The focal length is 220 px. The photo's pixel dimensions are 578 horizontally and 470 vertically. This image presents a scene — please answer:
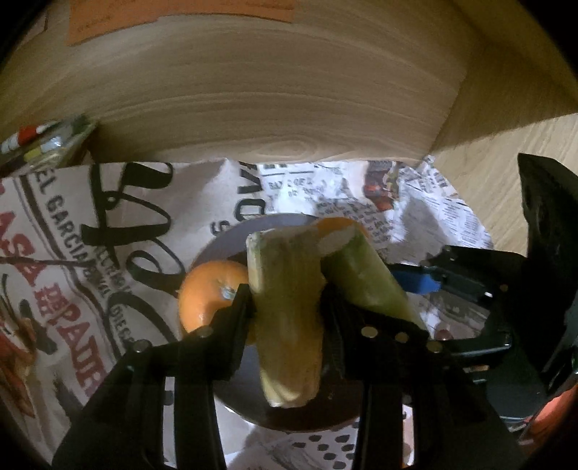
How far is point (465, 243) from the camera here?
1.000ft

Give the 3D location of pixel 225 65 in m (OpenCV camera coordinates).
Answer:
(-0.058, -0.149, 0.152)

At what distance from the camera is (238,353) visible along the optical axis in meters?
0.076

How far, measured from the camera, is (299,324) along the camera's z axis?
0.301 ft

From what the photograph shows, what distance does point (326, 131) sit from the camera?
25.3 cm

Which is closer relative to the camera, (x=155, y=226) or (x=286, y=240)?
(x=286, y=240)

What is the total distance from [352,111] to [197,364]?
0.944ft

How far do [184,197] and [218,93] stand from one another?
103 mm

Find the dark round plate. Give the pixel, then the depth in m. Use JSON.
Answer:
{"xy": [231, 238], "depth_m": 0.195}

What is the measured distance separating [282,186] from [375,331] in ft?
0.743

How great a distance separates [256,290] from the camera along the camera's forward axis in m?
0.096

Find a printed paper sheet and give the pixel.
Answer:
(72, 235)

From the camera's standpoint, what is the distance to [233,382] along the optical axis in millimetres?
125

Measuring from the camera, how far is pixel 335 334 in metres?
0.083

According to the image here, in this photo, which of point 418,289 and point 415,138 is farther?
point 415,138

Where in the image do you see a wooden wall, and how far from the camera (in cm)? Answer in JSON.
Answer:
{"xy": [252, 90], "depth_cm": 18.2}

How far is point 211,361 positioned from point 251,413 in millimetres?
85

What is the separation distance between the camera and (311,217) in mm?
229

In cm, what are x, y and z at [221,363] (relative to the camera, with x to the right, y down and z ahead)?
(-2.4, 4.6, 6.5)

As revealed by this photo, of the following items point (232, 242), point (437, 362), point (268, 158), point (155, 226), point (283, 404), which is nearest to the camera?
point (437, 362)
